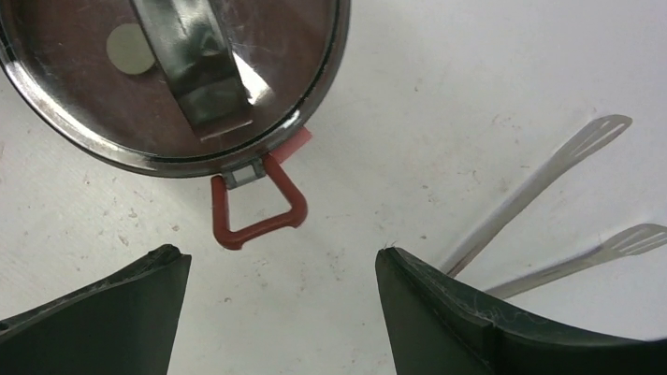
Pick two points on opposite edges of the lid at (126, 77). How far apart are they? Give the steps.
Physical span ≈ 12.6 cm
Endpoints: (9, 77), (333, 77)
Span in pixels = 333 - 9 = 324 px
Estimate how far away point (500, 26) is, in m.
0.354
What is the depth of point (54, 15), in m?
0.159
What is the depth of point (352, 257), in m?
0.366
